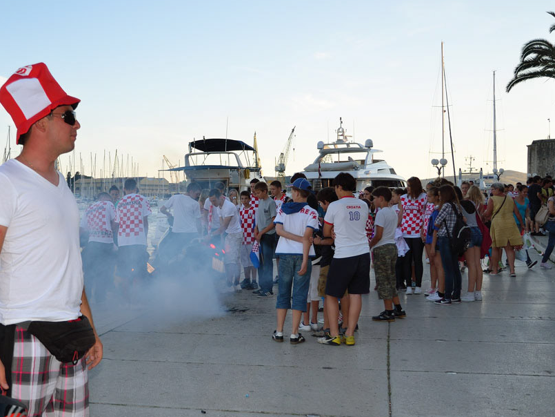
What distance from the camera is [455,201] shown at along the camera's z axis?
8005 millimetres

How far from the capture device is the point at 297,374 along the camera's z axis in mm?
4932

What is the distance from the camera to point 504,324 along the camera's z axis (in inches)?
264

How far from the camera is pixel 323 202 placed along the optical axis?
268 inches

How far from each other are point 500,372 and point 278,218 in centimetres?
277

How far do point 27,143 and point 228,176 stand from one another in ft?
72.9

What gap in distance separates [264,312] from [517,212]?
18.8 ft

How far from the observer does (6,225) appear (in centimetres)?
208

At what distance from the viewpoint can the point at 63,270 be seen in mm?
2250

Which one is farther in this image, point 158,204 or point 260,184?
point 158,204

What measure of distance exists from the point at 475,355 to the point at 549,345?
938 millimetres

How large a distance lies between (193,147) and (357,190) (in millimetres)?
7690

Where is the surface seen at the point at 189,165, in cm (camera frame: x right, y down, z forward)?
(-406, -198, 2507)

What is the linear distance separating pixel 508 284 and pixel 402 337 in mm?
4467

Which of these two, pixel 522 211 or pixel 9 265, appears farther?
pixel 522 211

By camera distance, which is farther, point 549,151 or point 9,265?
point 549,151

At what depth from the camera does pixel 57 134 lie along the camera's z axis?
2.35m

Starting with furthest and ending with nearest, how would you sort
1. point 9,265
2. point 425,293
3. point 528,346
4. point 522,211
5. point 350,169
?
point 350,169 → point 522,211 → point 425,293 → point 528,346 → point 9,265

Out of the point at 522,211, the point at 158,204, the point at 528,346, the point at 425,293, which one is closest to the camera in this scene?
the point at 528,346

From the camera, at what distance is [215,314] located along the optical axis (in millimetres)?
7571

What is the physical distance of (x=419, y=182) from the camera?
9225 millimetres

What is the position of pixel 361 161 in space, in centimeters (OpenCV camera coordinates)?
(388, -215, 2525)

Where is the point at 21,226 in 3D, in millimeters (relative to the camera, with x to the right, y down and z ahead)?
(-1003, 72, 2133)
